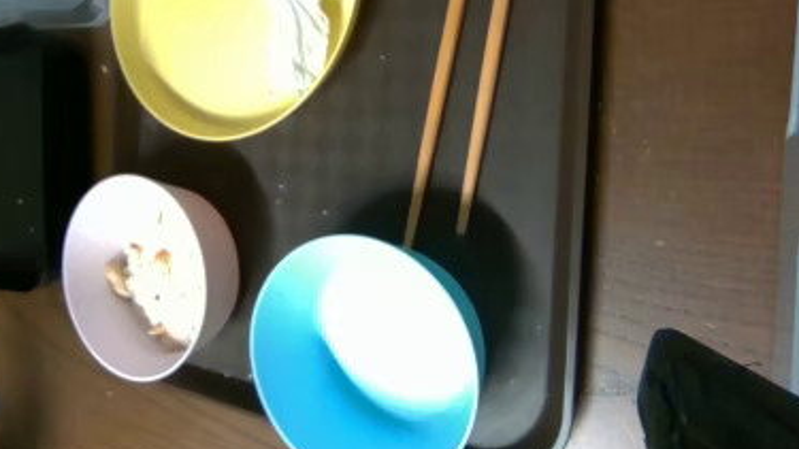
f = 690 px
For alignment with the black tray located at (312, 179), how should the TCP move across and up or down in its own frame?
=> Right by 0.1 inches / down by 4.3 inches
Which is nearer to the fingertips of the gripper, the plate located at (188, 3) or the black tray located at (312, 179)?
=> Nearer: the black tray
